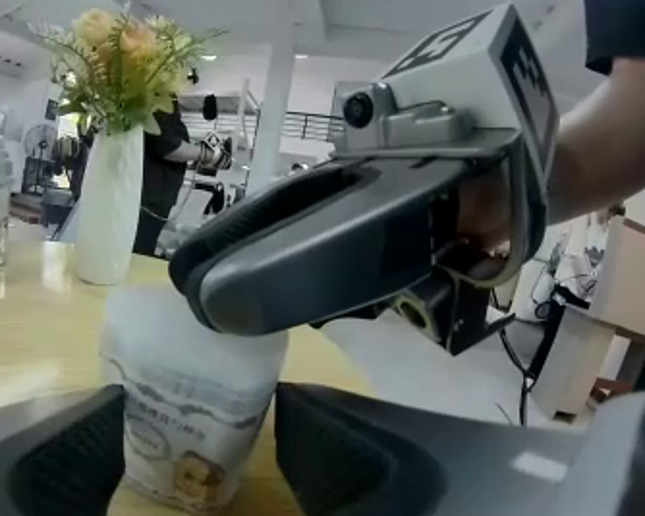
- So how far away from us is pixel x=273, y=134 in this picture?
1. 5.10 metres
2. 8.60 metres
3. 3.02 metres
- 3. 3.02 metres
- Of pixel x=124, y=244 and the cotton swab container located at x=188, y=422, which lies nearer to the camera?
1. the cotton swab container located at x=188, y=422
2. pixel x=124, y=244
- 1. the cotton swab container located at x=188, y=422
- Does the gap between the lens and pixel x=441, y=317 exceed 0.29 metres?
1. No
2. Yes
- 1. No
